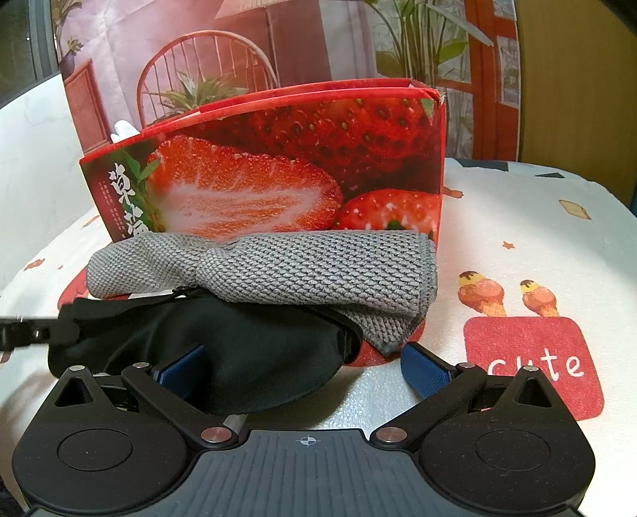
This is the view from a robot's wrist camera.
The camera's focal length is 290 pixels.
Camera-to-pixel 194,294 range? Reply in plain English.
The distance from the camera to pixel 194,294 is 19.1 centimetres.
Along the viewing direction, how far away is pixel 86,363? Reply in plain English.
The estimated depth of pixel 86,363 from the camera is 14.0 centimetres.
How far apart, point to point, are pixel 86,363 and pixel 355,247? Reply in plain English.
distance from pixel 86,363 to pixel 355,247 is roughly 17.5 centimetres
